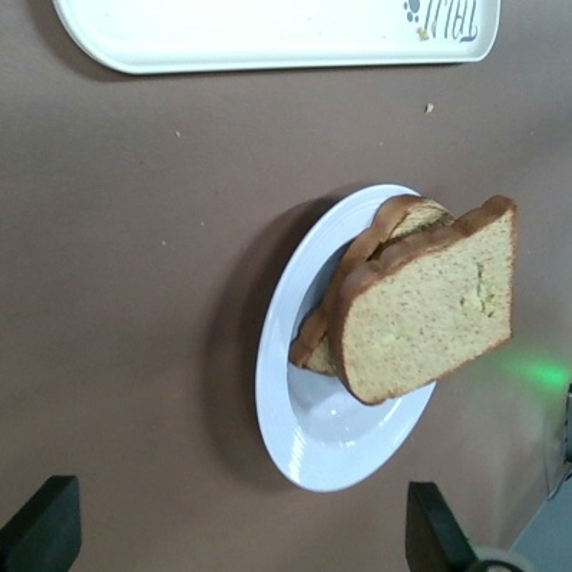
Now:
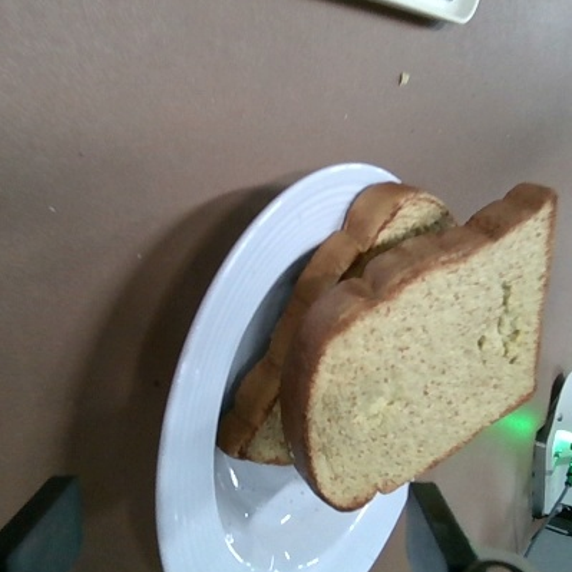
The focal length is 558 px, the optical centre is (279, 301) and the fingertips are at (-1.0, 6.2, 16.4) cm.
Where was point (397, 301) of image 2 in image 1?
[398, 275]
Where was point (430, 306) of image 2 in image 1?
[422, 278]
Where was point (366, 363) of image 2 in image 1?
[379, 312]
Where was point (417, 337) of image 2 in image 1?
[413, 297]
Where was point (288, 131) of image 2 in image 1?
[339, 160]
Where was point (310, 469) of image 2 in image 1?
[345, 375]
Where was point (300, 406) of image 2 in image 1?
[338, 336]
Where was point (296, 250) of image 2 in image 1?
[339, 241]
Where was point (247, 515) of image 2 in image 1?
[308, 406]
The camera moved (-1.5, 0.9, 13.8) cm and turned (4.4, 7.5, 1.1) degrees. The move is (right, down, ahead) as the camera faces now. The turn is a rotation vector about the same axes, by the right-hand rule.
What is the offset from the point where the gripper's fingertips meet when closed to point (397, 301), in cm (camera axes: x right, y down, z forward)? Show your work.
Same point in image 1: (398, 275)
Lens distortion: small
With the camera's turn undone = (398, 275) rotated by (-4.4, -7.5, -1.1) degrees = (323, 316)
Shift in x = 323 − 397 = -74 px
Pixels from centre = 323 − 279 = 44 px
Depth = (focal length × move right − pixels from centre × move ahead) / shift = (558 × (-1.5) − 44 × 13.8) / (-74) = (-837 − 607.2) / (-74) = -1444.2 / (-74) = 19.5 cm
Right of the camera = (x − centre x) × depth / focal length = (397 − 279) × 19.5 / 558 = 4.1 cm
Down from the camera = (y − centre y) × depth / focal length = (301 − 301) × 19.5 / 558 = 0.0 cm
Offset = (right, down, depth) − fingertips = (4.1, 0.0, 19.5) − (-1.0, 6.2, 16.4) = (5.1, -6.2, 3.1) cm
Is that point where the fingertips would close? no
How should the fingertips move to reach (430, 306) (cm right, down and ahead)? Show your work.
Same point in image 1: (422, 278)
Lens distortion: small
With the camera's turn undone = (422, 278) rotated by (-4.4, -7.5, -1.1) degrees = (346, 319)
Shift in x = 346 − 430 = -84 px
Pixels from centre = 346 − 279 = 67 px
Depth = (focal length × move right − pixels from centre × move ahead) / shift = (558 × (-1.5) − 67 × 13.8) / (-84) = (-837 − 924.6) / (-84) = -1761.6 / (-84) = 21.0 cm
Right of the camera = (x − centre x) × depth / focal length = (430 − 279) × 21.0 / 558 = 5.7 cm
Down from the camera = (y − centre y) × depth / focal length = (306 − 301) × 21.0 / 558 = 0.2 cm
Offset = (right, down, depth) − fingertips = (5.7, 0.2, 21.0) − (-1.0, 6.2, 16.4) = (6.7, -6.0, 4.6) cm
Is that point where the fingertips would close? no
